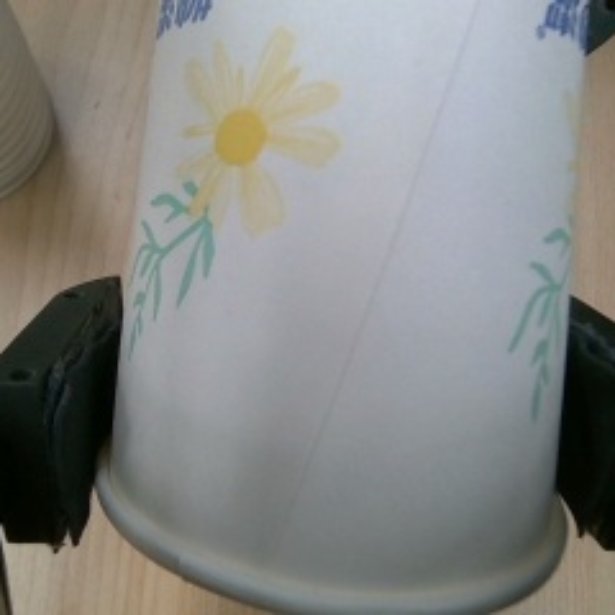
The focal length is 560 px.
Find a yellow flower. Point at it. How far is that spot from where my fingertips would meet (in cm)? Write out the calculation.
Where the fingertips would meet: pixel (300, 317), depth ≈ 11.2 cm
Yellow flower: pixel (257, 108), depth ≈ 5.5 cm
Forward = object depth − fingertip depth = 5.5 − 11.2 = -5.7 cm
Right of the fingertips ≈ -0.9 cm
Down from the fingertips ≈ -2.2 cm
Total distance = √(forward² + right² + down²) = √((-5.7)² + (-0.9)² + (-2.2)²) = 6.2 cm
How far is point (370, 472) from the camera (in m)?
0.055
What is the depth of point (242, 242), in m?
0.056
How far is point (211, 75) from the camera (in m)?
0.057
